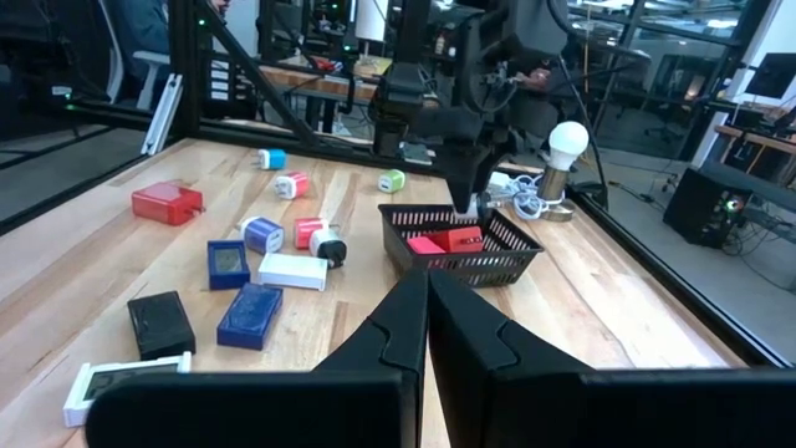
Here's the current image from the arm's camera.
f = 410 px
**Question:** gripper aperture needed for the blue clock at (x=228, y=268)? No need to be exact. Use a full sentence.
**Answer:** Side to side, the width of the blue clock at (x=228, y=268) is about 3 cm.

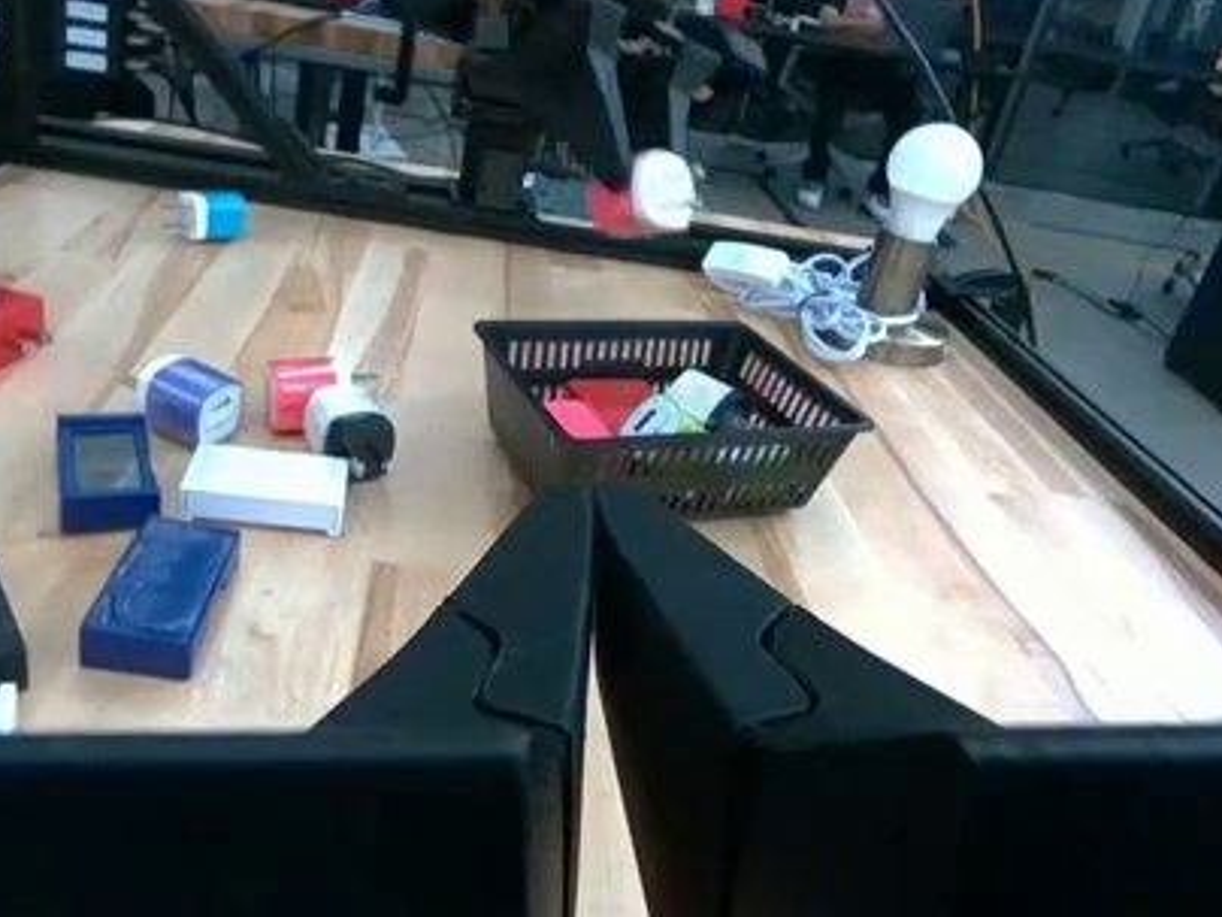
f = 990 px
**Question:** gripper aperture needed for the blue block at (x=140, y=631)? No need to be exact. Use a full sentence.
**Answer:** Side to side, the width of the blue block at (x=140, y=631) is about 3 cm.

